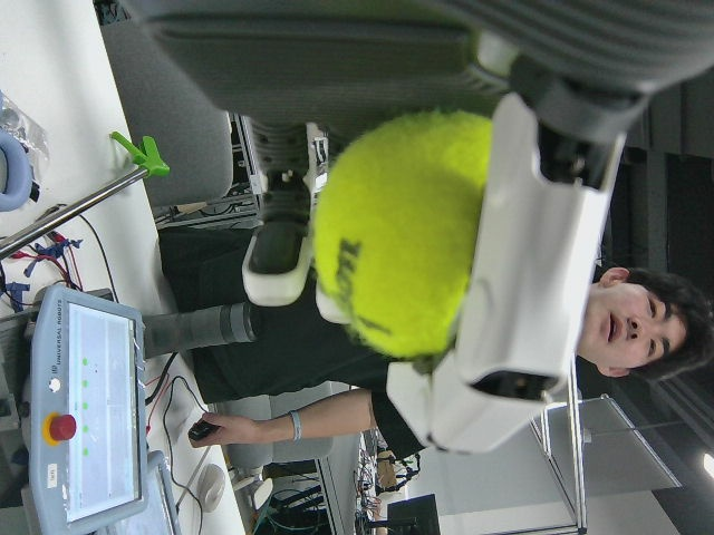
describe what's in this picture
A robot hand grips a yellow-green tennis ball in a lab, with a person in a black shirt and a Universal Robots touchscreen by a white desk behind it, all seen sideways.
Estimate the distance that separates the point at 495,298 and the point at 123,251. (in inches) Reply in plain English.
Somewhere around 38.4 inches.
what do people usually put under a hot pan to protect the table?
a trivet
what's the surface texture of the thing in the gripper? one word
Fuzzy
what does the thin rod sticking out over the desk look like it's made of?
It looks like shiny metal.
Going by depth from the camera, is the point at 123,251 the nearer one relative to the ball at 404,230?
nope
